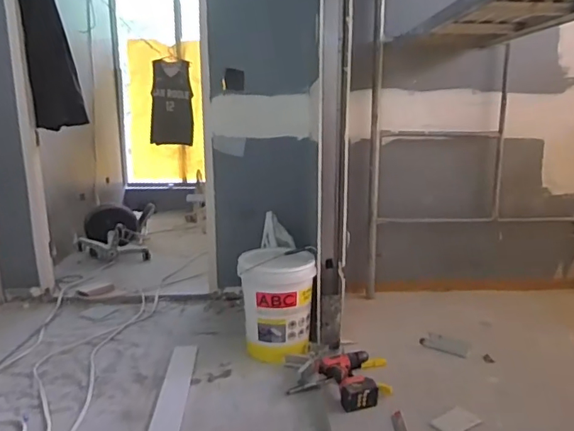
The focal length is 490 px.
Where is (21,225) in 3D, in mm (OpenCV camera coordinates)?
(-1253, 48, 2339)

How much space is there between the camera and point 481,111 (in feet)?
7.165

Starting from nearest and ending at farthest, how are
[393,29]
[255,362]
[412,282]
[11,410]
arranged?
[11,410], [255,362], [393,29], [412,282]

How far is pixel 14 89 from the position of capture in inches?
86.91

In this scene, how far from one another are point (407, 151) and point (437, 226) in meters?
0.382

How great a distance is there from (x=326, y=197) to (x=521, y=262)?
3.605 feet

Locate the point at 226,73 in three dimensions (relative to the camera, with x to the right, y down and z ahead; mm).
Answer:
(-276, -652, 2262)

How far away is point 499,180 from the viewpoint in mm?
2244

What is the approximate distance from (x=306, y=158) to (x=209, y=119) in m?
0.483

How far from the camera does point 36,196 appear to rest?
7.700 ft

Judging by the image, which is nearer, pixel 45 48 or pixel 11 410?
pixel 11 410

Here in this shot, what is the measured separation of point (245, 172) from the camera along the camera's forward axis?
7.510ft

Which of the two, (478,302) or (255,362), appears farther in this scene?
(478,302)

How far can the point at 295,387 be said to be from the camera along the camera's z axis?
1.653m

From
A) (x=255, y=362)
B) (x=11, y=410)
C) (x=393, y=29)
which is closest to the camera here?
(x=11, y=410)

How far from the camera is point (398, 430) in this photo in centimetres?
135.6

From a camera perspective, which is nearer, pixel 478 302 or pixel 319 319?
pixel 319 319

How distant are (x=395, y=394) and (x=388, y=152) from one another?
44.00 inches

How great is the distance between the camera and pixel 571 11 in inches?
56.40

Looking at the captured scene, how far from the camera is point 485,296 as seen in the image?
2.208 metres

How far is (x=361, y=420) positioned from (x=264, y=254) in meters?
0.738

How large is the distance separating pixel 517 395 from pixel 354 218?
1.026 m

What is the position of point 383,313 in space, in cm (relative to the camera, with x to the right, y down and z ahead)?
(43.9, 44.4, 217.3)
